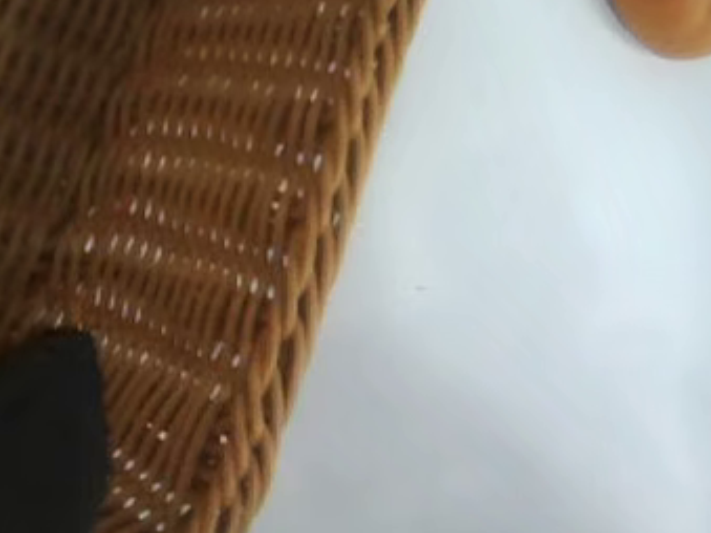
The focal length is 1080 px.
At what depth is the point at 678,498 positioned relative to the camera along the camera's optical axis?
50.1cm

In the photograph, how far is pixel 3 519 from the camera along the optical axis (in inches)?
4.10

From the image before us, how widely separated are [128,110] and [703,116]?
291 millimetres

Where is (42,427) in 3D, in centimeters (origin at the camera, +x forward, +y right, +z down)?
(11.1, -3.0, 1.5)

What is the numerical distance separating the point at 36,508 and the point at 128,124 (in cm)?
19.9

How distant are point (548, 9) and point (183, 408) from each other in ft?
0.788

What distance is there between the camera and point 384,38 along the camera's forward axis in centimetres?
25.5

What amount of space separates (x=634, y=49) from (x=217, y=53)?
23.0cm

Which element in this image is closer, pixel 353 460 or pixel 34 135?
pixel 34 135

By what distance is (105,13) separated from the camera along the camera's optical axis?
11.69 inches

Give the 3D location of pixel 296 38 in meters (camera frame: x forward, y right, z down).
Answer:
(0.269, -0.015, -0.057)

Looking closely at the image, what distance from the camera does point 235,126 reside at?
0.274 metres

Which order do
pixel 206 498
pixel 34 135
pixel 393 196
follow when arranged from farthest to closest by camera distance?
pixel 393 196 → pixel 34 135 → pixel 206 498

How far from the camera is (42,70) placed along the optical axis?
0.953 feet

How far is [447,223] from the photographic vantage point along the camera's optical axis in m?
0.402

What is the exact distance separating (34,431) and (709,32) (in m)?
0.379

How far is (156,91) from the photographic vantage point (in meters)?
0.296

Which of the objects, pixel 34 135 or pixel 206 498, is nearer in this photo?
pixel 206 498

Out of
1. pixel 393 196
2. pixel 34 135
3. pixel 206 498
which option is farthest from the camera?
pixel 393 196

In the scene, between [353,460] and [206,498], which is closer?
[206,498]

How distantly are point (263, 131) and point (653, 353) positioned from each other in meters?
0.274

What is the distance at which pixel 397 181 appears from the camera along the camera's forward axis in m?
0.386

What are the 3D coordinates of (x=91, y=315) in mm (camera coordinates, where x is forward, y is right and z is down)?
(290, -67, 12)
